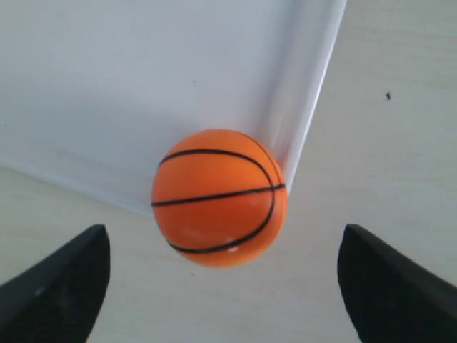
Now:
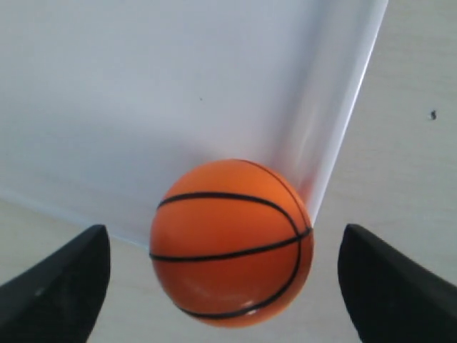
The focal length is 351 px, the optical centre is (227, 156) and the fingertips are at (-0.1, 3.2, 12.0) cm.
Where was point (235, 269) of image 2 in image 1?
[221, 209]
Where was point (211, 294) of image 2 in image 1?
[200, 230]
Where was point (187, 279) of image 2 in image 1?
[181, 218]
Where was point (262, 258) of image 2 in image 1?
[242, 201]
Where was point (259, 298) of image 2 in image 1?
[239, 235]
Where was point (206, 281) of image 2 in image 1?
[196, 220]
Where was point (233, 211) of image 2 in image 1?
[220, 164]
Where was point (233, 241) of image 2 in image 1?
[220, 187]
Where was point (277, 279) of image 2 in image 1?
[254, 220]
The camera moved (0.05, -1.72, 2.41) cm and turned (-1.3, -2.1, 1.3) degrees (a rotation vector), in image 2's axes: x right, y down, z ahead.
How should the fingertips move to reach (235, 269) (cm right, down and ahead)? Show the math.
In image 1: (221, 209)
Lens distortion: small
Without the rotation = (221, 209) rotated by (1.3, 2.1, -1.3) degrees = (235, 201)
Shift in y = 201 - 269 = -68 px
Pixels from centre = 201 - 156 = 45 px
Depth = (focal length * move down - pixels from centre * move ahead) / shift = (351 * (-1.72) - 45 * 2.41) / (-68) = (-603.72 - 108.45) / (-68) = -712.17 / (-68) = 10.5 cm
Right of the camera = (x - centre x) * depth / focal length = (235 - 227) * 10.5 / 351 = 0.2 cm
Down from the camera = (y - centre y) * depth / focal length = (269 - 156) * 10.5 / 351 = 3.4 cm
From the fingertips = (right, down, depth) - fingertips = (0.2, 3.4, 10.5) - (-0.1, 3.2, 12.0) = (0.3, 0.2, -1.5) cm
Would the fingertips close on that exact spot? yes
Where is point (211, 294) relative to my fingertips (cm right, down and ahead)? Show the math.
In image 1: (200, 230)
Lens distortion: small
Without the rotation = (200, 230) rotated by (1.3, 2.1, -1.3) degrees = (215, 222)
Shift in y = 222 - 294 = -72 px
Pixels from centre = 222 - 156 = 66 px
Depth = (focal length * move down - pixels from centre * move ahead) / shift = (351 * (-1.72) - 66 * 2.41) / (-72) = (-603.72 - 159.06) / (-72) = -762.78 / (-72) = 10.6 cm
Right of the camera = (x - centre x) * depth / focal length = (211 - 227) * 10.6 / 351 = -0.5 cm
Down from the camera = (y - centre y) * depth / focal length = (294 - 156) * 10.6 / 351 = 4.2 cm
From the fingertips = (right, down, depth) - fingertips = (-0.5, 4.2, 10.6) - (-0.1, 3.2, 12.0) = (-0.4, 1.0, -1.4) cm
Would the fingertips close on that exact spot? yes
